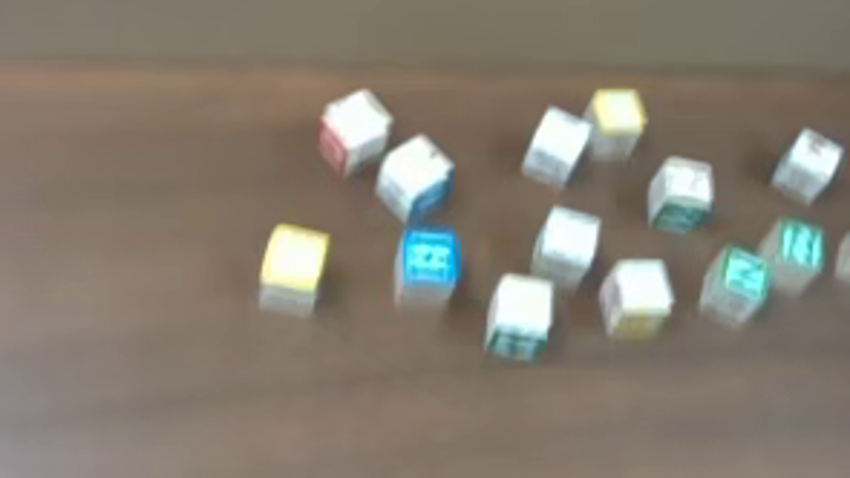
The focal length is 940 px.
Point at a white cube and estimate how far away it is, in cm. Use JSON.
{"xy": [811, 162], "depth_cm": 61.7}
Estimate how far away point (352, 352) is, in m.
0.52
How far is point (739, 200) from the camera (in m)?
0.62
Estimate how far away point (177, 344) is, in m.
0.50
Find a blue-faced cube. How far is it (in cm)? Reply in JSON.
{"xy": [427, 274], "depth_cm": 52.1}
